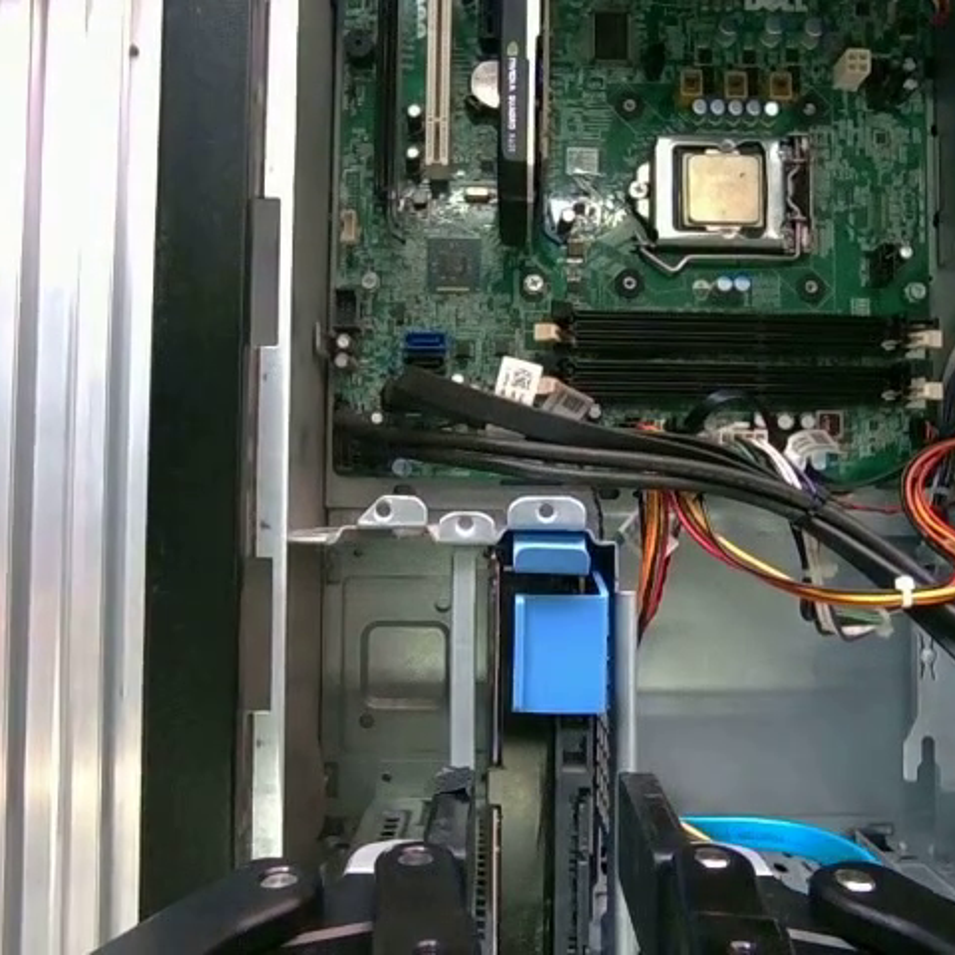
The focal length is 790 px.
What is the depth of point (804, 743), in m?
0.329
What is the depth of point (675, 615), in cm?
33.1
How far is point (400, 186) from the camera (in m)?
0.318
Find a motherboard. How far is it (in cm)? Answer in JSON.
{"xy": [651, 207], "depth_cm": 31.9}
